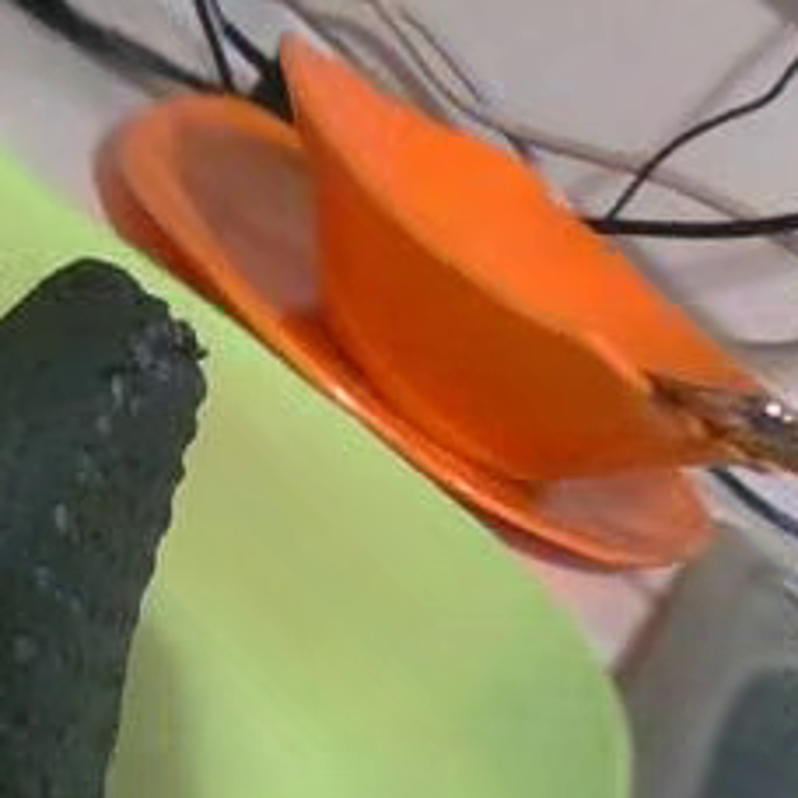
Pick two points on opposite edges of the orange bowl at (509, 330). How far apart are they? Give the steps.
Real size ≈ 13.2 cm
Endpoints: (301, 137), (655, 466)
Apparent size = √((655 − 301)² + (466 − 137)²) = 483 px
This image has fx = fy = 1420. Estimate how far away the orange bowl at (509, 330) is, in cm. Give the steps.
Depth = focal length × real size / apparent size = 1420 × 13.2 / 483 = 38.8 cm
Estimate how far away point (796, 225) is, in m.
0.549
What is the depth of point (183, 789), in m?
0.200
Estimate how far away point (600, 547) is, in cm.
40.0
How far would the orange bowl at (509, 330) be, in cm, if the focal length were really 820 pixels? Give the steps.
Depth = focal length × real size / apparent size = 820 × 13.2 / 483 = 22.4 cm
